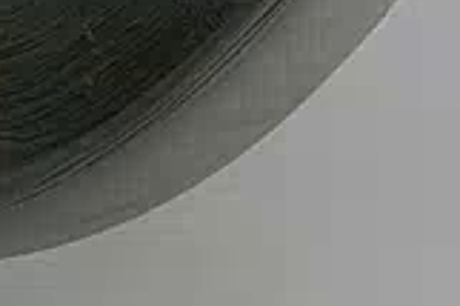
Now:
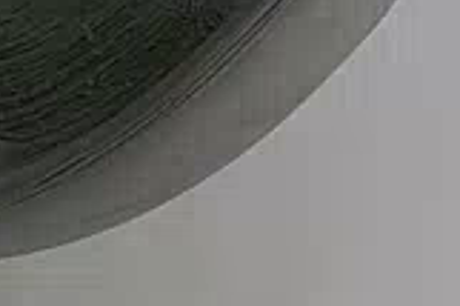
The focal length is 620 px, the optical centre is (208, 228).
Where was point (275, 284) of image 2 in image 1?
[290, 295]
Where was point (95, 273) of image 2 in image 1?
[117, 269]
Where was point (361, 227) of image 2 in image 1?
[377, 248]
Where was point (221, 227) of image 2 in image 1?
[243, 236]
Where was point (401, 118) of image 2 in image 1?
[424, 149]
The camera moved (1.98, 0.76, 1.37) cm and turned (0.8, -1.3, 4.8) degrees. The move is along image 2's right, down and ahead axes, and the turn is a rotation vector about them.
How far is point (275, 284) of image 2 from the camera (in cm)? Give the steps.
In image 1: (290, 295)
Lens distortion: small
With the camera's turn undone = (290, 295) rotated by (-0.8, 1.3, -4.8) degrees = (310, 296)
Parallax in x = 310 - 275 = 35 px
Pixels from centre = 310 - 208 = 102 px
Depth = (focal length * move right - pixels from centre * move ahead) / parallax = (620 * 1.98 - 102 * 1.37) / 35 = (1227.6 - 139.74) / 35 = 1087.86 / 35 = 31.1 cm
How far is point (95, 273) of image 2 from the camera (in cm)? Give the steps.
In image 1: (117, 269)
Lens distortion: small
With the camera's turn undone = (117, 269) rotated by (-0.8, 1.3, -4.8) degrees = (135, 284)
Parallax in x = 135 - 95 = 40 px
Pixels from centre = 135 - 208 = -73 px
Depth = (focal length * move right - pixels from centre * move ahead) / parallax = (620 * 1.98 - (-73) * 1.37) / 40 = (1227.6 - (-100.01)) / 40 = 1327.61 / 40 = 33.2 cm
